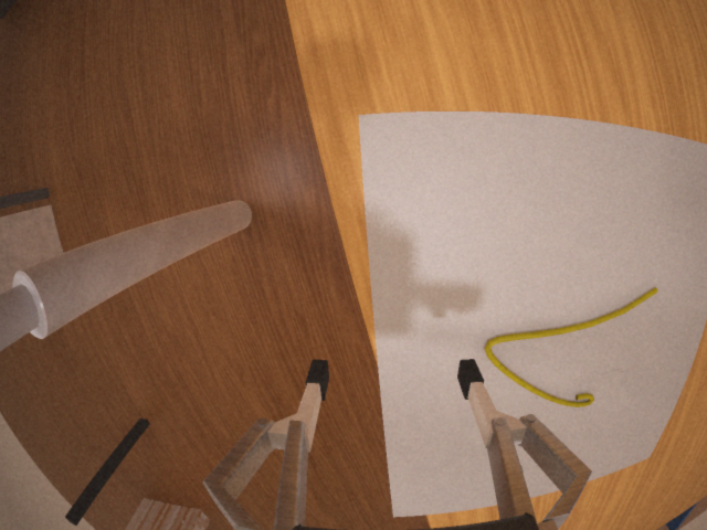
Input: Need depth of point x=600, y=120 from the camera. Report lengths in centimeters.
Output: 18.2
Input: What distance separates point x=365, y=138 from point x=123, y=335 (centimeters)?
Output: 140.5
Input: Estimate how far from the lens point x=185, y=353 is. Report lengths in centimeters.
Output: 111.5
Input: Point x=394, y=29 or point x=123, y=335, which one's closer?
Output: point x=394, y=29
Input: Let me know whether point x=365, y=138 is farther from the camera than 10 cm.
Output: yes
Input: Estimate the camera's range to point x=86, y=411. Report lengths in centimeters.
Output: 135.7
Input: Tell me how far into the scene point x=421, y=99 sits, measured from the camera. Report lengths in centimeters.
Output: 19.7
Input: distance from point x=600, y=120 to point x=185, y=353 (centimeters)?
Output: 133.0
